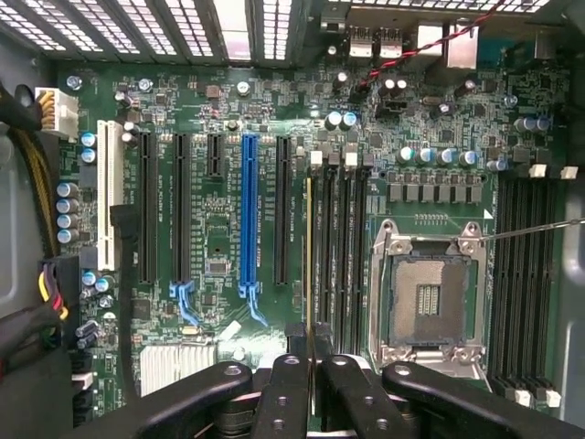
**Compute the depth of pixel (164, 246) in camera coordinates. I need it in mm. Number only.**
222

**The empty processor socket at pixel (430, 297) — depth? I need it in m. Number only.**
0.233

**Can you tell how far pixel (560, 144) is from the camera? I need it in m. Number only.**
0.234

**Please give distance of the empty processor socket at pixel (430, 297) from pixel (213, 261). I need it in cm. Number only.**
14.1

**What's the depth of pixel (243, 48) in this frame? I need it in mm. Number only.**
197

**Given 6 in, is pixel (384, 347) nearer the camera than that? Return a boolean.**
false

